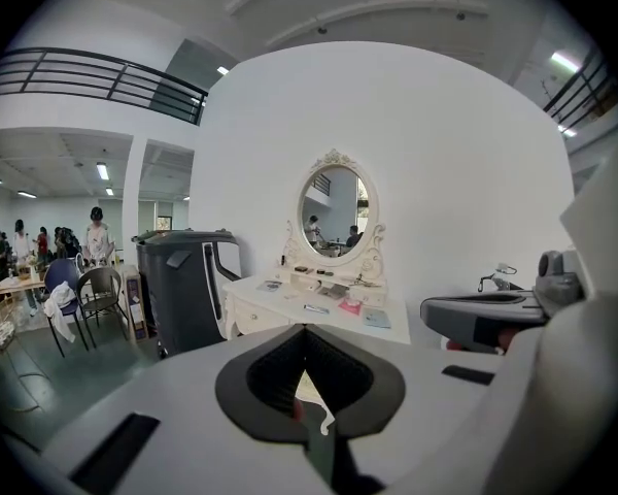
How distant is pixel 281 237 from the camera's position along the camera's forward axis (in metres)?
1.12

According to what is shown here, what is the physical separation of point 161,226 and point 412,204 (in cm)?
721.0

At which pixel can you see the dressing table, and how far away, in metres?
(285, 301), 0.727 metres

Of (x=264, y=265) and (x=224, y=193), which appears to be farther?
(x=224, y=193)

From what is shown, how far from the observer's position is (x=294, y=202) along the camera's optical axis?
102.7cm

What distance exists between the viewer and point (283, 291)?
846 millimetres

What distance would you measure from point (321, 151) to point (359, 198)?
0.41 metres

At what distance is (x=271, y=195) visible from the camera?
1147 mm

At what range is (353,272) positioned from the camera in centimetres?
87.0

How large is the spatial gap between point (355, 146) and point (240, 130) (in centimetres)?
127.9

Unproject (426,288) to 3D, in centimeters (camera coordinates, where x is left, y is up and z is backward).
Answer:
(-62.1, -21.0, -69.5)

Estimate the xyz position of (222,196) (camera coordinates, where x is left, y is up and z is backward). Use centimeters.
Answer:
(91.7, 55.3, -149.6)

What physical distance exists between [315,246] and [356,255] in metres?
0.28

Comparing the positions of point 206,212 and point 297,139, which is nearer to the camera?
point 297,139

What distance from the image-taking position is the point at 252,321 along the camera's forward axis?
73.7 cm

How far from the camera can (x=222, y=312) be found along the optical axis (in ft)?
3.27

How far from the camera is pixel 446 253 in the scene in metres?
0.64

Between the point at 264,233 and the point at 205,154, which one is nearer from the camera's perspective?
the point at 264,233
